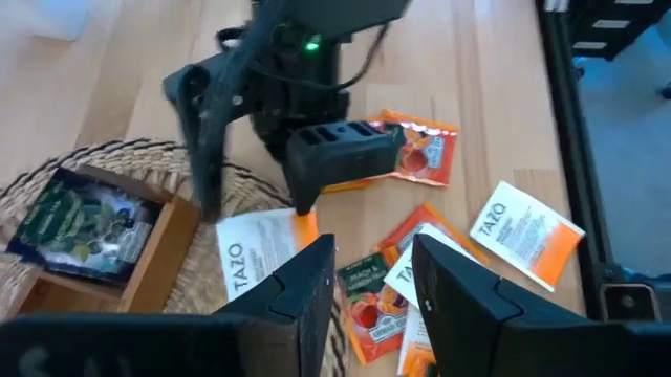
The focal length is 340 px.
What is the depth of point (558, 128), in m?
0.34
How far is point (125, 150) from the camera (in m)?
0.32
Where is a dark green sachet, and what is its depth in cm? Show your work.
Pixel: (90, 226)
Edges: (64, 274), (104, 182)
Apparent size = √((104 - 64)² + (274 - 182)²) = 100 px
Real size ≈ 7.1 cm
Depth = focal length × real size / apparent size = 340 × 7.1 / 100 = 24.1 cm
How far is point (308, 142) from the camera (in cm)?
18.1
